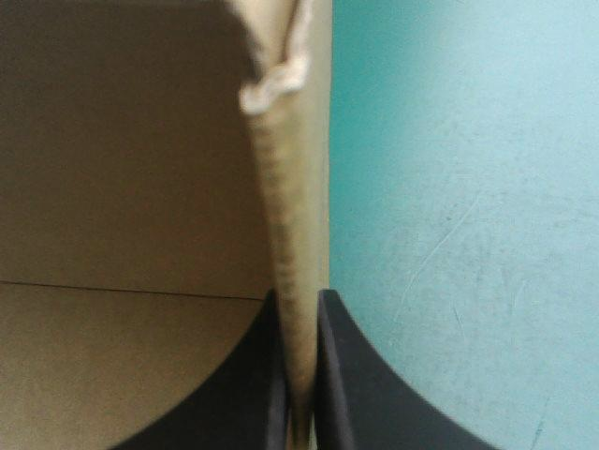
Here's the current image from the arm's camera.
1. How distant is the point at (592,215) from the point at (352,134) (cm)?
~13.4 cm.
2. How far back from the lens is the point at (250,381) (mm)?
~78 mm.
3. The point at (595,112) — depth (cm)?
~26.0 cm.
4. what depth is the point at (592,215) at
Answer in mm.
~228 mm.
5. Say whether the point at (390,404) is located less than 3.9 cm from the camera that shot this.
No.
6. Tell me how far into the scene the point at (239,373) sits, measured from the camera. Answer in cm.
~8.0 cm.
